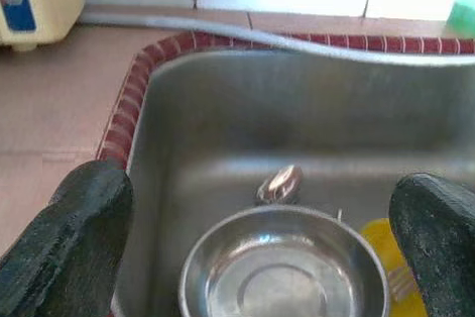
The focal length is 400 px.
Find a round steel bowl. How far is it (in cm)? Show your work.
Position in the image: (281, 285)
Endpoints: (181, 282), (386, 284)
Apparent size = √((386 - 181)² + (284 - 282)²) = 205 px
Real size ≈ 16.7 cm
Distance from the camera = focal length × real size / apparent size = 400 × 16.7 / 205 = 32.6 cm
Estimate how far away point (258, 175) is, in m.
0.450
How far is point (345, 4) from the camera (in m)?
0.455
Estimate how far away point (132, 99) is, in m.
0.286
